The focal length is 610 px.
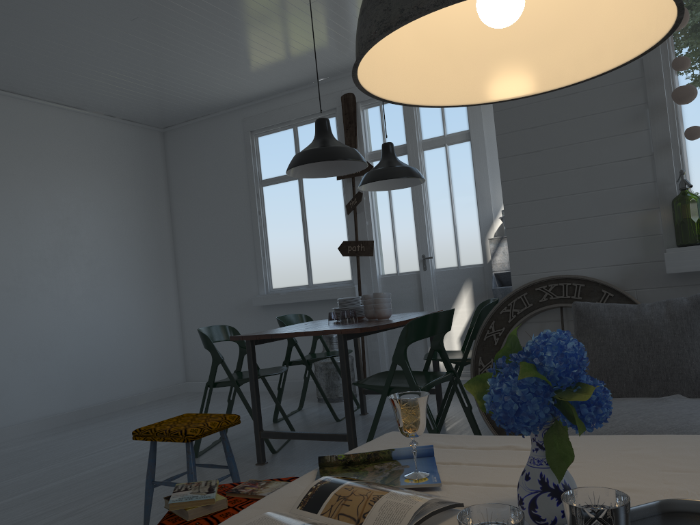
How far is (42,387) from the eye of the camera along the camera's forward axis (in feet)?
21.5

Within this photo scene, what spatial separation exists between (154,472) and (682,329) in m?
2.73

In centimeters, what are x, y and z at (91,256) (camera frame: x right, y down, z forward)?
(-310, -21, 728)

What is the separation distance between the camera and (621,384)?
2.85 meters

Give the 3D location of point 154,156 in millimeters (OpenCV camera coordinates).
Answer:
(-2676, -1599, 8310)

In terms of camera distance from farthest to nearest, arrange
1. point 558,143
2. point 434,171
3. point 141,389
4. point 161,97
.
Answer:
point 141,389 > point 161,97 > point 434,171 > point 558,143

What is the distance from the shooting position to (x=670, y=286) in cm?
336

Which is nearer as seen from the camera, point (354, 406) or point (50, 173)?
point (354, 406)

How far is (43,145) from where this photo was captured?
270 inches

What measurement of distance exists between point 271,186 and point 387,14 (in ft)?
22.2

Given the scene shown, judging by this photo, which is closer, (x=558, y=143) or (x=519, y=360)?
(x=519, y=360)

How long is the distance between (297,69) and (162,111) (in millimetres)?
2045

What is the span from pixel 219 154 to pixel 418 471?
714 cm

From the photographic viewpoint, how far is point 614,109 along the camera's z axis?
3.48 m

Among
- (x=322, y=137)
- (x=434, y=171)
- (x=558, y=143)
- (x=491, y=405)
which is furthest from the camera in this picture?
(x=434, y=171)

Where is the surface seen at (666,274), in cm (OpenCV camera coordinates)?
(176, 1, 337)

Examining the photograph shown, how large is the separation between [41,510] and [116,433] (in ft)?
7.33

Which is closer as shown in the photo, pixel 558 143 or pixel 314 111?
pixel 558 143

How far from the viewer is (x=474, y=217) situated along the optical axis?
6.38 meters

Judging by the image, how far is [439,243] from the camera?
658 cm

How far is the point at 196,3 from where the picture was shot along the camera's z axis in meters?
5.05

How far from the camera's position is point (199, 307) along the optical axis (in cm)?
824

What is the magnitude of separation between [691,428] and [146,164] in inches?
292
